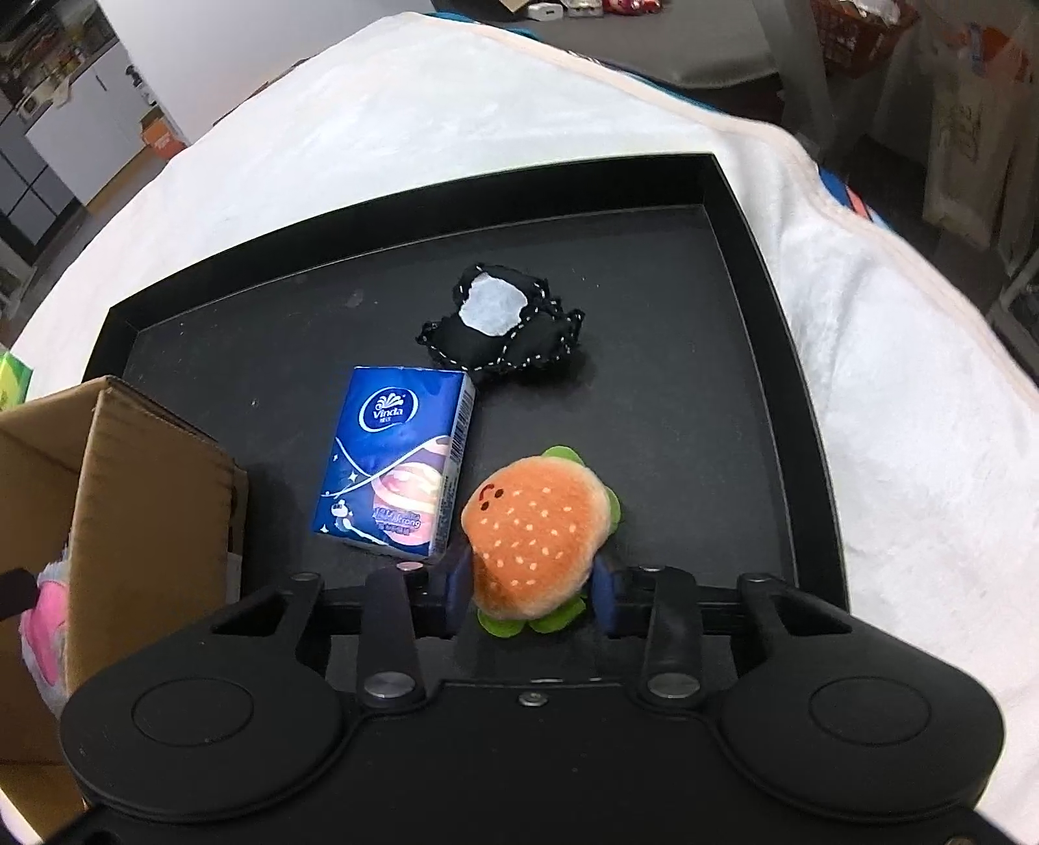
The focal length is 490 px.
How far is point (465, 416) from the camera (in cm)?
18.6
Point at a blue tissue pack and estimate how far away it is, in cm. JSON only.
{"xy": [397, 468], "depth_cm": 17.3}
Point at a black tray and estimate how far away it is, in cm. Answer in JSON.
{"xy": [747, 312], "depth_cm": 19.2}
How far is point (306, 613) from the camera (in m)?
0.075
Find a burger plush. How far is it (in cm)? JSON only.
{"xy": [539, 527], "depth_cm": 12.5}
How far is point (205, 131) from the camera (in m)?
1.020
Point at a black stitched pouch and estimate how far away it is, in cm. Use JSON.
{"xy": [507, 325], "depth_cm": 19.4}
